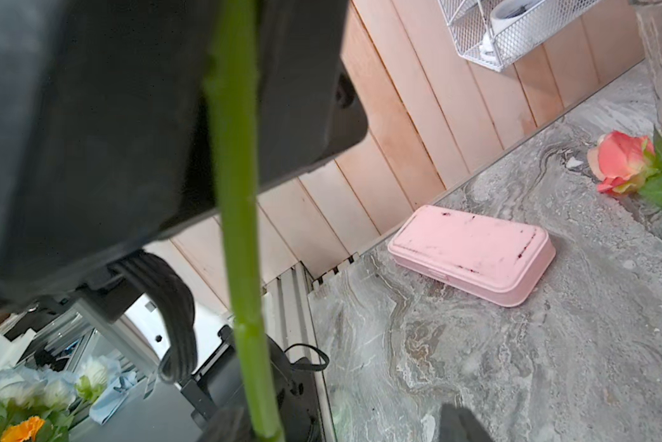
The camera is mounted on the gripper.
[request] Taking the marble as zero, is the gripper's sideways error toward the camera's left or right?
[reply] left
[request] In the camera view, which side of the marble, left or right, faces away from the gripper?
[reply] right
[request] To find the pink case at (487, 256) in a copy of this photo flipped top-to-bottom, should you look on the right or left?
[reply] right
